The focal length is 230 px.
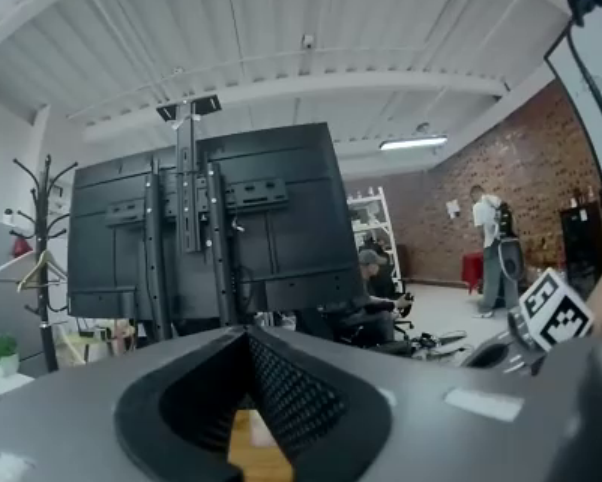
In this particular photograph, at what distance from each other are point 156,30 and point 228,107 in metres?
0.97

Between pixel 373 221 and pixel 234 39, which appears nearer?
pixel 234 39

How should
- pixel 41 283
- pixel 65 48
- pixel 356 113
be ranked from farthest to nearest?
1. pixel 356 113
2. pixel 65 48
3. pixel 41 283

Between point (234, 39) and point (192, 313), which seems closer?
point (192, 313)

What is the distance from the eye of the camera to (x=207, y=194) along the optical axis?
0.61m

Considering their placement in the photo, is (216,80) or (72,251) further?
(216,80)

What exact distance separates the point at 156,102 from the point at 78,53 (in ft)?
3.09

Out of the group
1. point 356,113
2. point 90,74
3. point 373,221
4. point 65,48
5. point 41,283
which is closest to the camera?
point 41,283

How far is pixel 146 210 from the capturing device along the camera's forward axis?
1.891ft

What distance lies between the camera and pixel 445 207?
12.815 feet

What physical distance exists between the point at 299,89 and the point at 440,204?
337.9 centimetres

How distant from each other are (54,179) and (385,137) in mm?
4134

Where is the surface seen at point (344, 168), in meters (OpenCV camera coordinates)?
(0.764, -1.203, 3.762)

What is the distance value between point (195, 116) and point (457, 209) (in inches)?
169.32

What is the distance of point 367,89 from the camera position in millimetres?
2052

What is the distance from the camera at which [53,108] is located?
1.13 metres

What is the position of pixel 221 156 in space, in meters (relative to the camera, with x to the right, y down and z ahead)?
(-0.288, -0.314, 0.763)

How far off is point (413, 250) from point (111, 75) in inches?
200.29

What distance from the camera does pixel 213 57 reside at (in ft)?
4.75

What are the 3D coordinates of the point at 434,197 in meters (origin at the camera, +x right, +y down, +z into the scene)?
(2.536, -0.763, 4.083)

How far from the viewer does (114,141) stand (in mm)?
1944

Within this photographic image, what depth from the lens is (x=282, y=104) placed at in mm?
2243

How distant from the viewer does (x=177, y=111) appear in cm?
66.2
